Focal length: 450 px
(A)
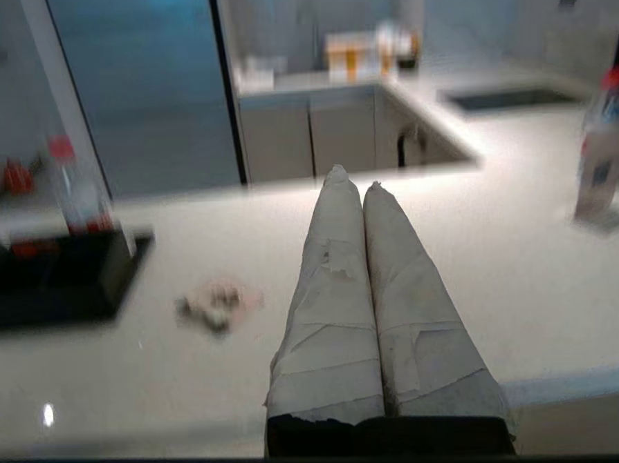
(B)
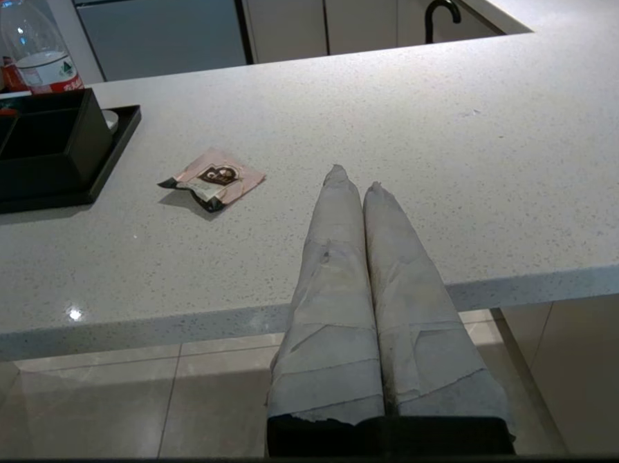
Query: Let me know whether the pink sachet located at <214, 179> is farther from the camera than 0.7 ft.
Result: Yes
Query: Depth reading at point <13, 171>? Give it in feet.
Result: ~1.6 ft
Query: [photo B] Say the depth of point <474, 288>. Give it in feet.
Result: ~1.3 ft
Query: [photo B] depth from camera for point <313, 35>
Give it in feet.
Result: ~6.4 ft
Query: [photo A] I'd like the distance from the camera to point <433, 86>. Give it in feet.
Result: ~5.6 ft
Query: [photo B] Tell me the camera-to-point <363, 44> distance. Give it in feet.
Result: ~6.5 ft
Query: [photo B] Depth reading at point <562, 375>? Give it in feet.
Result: ~3.3 ft
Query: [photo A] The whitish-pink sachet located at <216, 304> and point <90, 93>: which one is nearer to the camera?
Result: The whitish-pink sachet located at <216, 304>
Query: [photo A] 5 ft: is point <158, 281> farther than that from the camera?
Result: No
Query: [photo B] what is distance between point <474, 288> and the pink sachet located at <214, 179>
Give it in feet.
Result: ~1.0 ft
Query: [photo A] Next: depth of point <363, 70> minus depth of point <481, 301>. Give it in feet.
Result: ~4.9 ft
